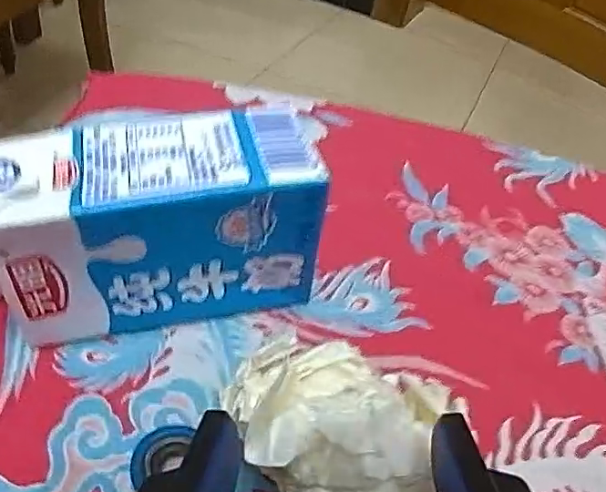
> Camera-to-spot at <43, 384> range?
A) 26.0 cm
B) 38.5 cm
C) 17.5 cm
C)
> Camera-to-spot at <42, 217> range?
A) 7.7 cm
B) 14.5 cm
C) 27.6 cm
B)
> Camera-to-spot at <148, 416> range?
A) 1.7 cm
B) 3.7 cm
C) 17.4 cm
D) 8.0 cm
C)
> Camera-to-spot at <555, 334> range?
A) 12.1 cm
B) 21.4 cm
C) 6.8 cm
B)
